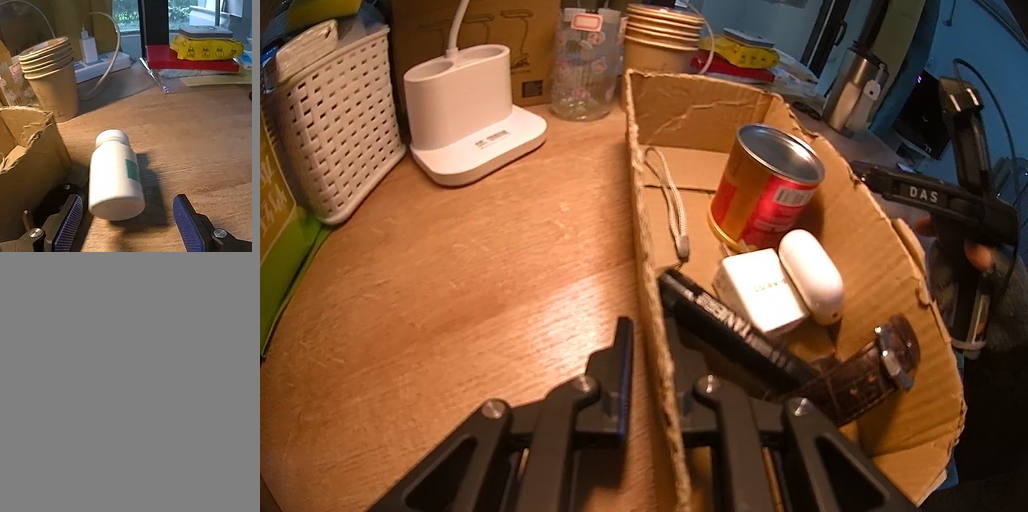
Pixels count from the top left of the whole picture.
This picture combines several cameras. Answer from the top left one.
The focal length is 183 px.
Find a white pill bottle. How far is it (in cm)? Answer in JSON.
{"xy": [115, 174], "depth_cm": 13.2}
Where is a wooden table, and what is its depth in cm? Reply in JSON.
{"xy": [233, 162], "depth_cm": 17.3}
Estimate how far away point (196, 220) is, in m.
0.08
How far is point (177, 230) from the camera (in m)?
0.14
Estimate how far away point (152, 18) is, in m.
0.39
